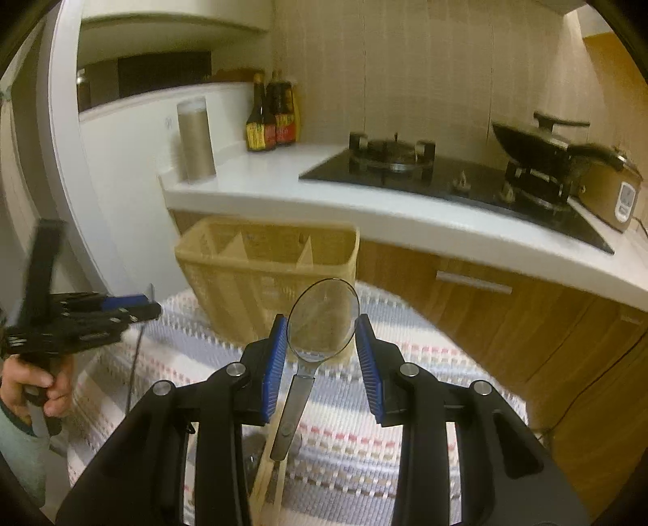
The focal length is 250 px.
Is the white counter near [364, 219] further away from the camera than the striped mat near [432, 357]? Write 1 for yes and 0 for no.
1
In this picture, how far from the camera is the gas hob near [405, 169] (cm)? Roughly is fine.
51 centimetres
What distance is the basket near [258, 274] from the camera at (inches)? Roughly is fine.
8 inches
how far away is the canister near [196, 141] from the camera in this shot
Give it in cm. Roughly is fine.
45 centimetres
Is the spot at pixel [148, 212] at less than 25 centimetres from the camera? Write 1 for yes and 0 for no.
0
